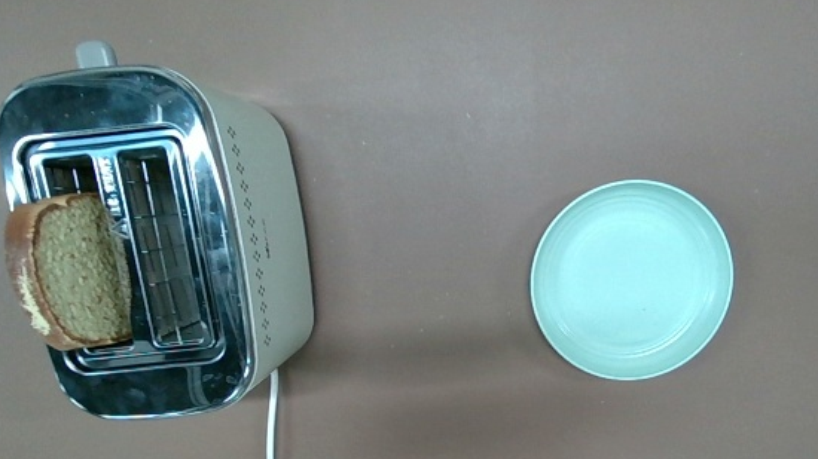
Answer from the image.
Q1. need width of the blue plate @ 632,271
No need to be exact.
A1. Roughly 198mm.

Q2. Compute the depth of the blue plate @ 632,271 in camera coordinates. No need to be exact.
A2. 580mm.

Q3. how big is the bread slice @ 67,265 lengthwise
No need to be exact.
A3. 101mm, roughly.

Q4. How far into the scene is the toaster, counting from the camera? No need to be exact.
A4. It's roughly 392mm from the lens.

